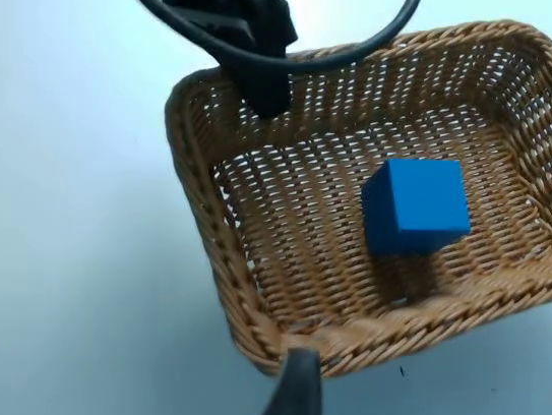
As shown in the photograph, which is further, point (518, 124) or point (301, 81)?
point (518, 124)

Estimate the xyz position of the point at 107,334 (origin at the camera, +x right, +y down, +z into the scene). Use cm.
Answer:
(-12.0, 9.0, 44.2)

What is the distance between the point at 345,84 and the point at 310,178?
0.072 meters

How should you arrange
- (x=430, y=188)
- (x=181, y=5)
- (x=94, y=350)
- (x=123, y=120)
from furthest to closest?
(x=123, y=120) → (x=94, y=350) → (x=430, y=188) → (x=181, y=5)

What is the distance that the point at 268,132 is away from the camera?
17.31 inches

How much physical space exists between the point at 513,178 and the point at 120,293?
30.7 centimetres

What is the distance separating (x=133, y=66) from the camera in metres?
0.534

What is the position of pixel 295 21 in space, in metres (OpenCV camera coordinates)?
(0.018, -0.170, 0.576)

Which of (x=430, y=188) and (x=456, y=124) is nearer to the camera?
(x=430, y=188)

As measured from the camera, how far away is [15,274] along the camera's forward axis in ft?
1.478

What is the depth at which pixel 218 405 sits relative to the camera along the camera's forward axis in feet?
1.420

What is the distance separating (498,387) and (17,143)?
414 millimetres

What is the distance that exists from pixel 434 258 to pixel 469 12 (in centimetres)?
29.8

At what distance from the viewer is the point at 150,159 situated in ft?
1.646

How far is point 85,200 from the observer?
0.480m

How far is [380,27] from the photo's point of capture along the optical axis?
589 millimetres

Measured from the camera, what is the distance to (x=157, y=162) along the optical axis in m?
0.501

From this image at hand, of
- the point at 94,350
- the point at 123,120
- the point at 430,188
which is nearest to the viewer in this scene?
the point at 430,188

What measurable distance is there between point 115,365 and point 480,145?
12.45 inches

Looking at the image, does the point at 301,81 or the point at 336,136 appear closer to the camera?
the point at 301,81

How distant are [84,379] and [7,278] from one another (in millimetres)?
93

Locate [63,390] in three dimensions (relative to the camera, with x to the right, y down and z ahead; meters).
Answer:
(-0.144, 0.124, 0.423)

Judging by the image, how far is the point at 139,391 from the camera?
1.410 ft
